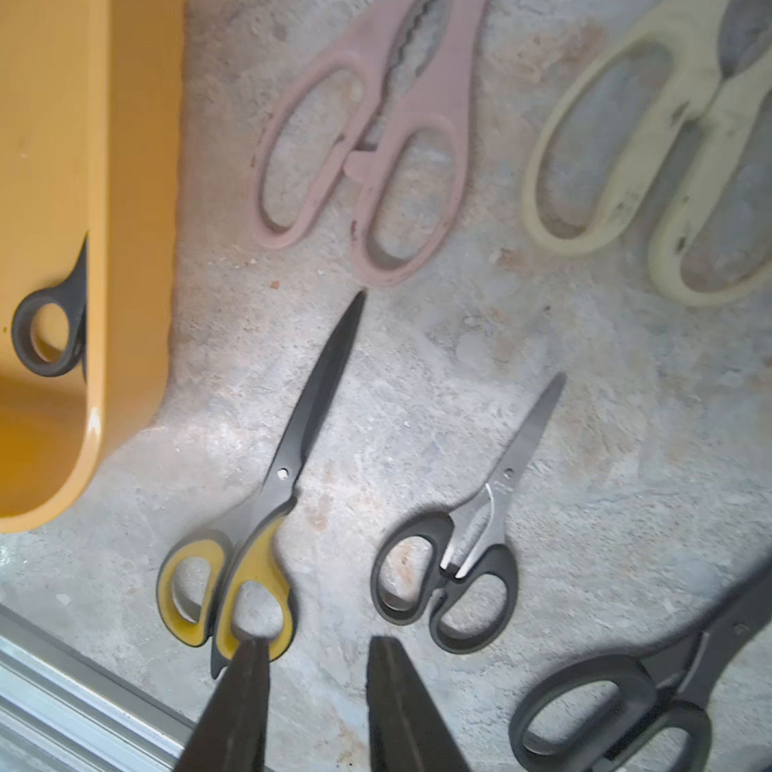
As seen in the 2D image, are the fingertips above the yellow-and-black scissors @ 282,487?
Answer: no
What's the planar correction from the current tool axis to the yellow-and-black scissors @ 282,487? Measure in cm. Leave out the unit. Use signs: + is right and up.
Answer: (-2.0, -4.0)
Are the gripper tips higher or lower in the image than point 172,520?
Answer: lower
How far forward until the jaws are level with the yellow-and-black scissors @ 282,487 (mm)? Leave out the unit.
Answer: 98
